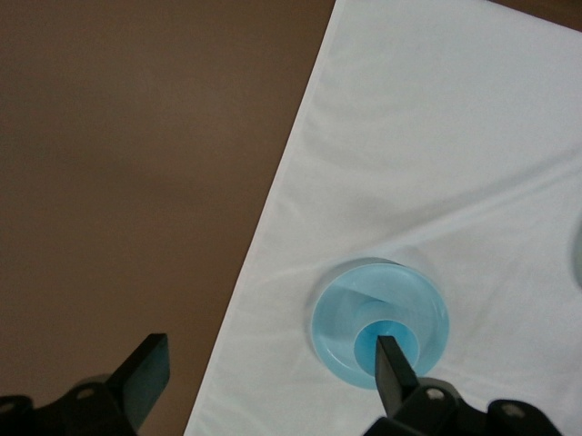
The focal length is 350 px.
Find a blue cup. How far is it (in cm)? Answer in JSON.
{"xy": [378, 299], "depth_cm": 48.1}
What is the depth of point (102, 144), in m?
0.475
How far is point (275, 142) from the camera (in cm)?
45.9
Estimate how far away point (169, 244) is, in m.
0.493
